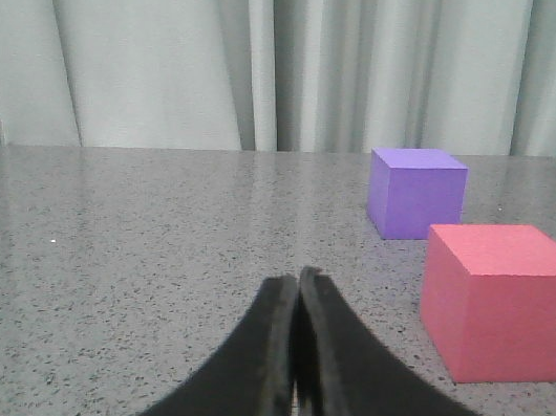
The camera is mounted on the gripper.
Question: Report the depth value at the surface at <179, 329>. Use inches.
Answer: roughly 11.4 inches

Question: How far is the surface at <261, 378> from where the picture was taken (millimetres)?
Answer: roughly 74 millimetres

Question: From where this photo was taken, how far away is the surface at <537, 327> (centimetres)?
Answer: roughly 24.0 centimetres

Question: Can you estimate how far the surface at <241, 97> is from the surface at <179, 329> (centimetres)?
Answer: roughly 42.1 centimetres

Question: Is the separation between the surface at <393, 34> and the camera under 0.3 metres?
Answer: no

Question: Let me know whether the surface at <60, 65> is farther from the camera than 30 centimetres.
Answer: yes

